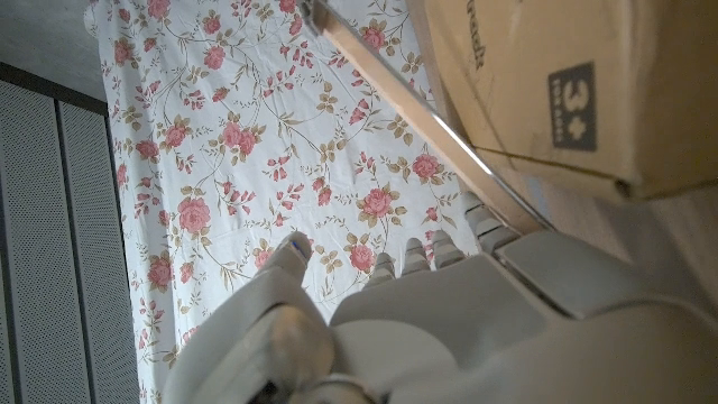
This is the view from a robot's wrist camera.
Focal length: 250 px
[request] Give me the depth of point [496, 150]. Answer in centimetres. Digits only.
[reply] 12.7
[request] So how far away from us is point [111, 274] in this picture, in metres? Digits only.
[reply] 1.154
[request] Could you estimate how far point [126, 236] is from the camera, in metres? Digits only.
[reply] 0.646
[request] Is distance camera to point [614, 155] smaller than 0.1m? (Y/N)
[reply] Y
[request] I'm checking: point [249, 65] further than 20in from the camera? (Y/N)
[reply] Y
